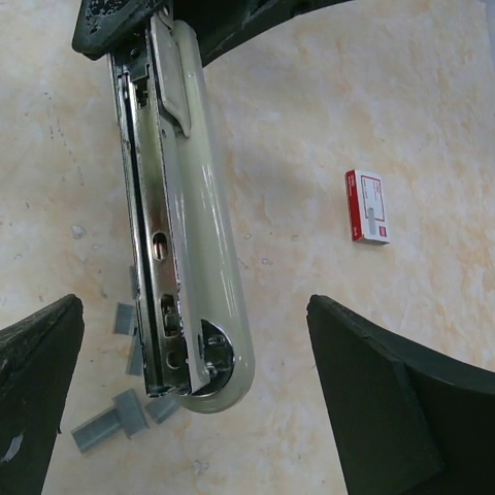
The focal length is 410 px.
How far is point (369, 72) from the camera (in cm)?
44.4
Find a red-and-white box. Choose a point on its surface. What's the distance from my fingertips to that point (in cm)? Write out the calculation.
Where the fingertips would meet: at (198, 305), depth ≈ 14.9 cm
Red-and-white box: at (369, 226), depth ≈ 36.8 cm
Ahead = object depth − fingertip depth = 36.8 − 14.9 = 21.9 cm
Right of the fingertips ≈ 15.1 cm
Down from the fingertips ≈ -4.3 cm
Straight-line distance = √(ahead² + right² + down²) = √(21.9² + 15.1² + (-4.3)²) = 26.9 cm
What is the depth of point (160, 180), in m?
0.133
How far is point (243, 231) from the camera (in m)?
0.318
